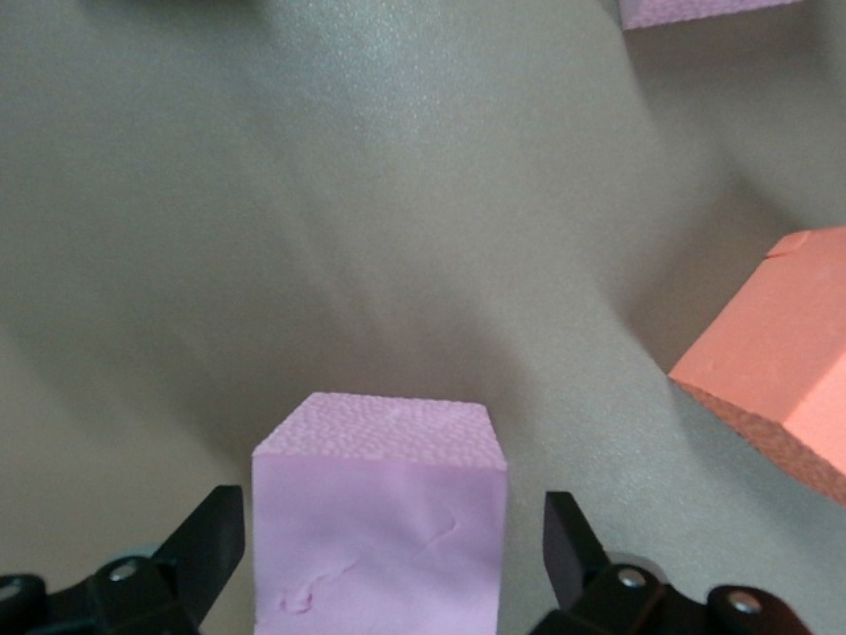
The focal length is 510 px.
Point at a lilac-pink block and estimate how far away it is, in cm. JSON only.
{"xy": [380, 490], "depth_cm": 12.0}
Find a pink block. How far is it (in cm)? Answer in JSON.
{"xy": [764, 367], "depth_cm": 13.7}
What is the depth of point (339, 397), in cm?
17.3
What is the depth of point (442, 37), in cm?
16.5
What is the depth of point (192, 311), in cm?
17.6
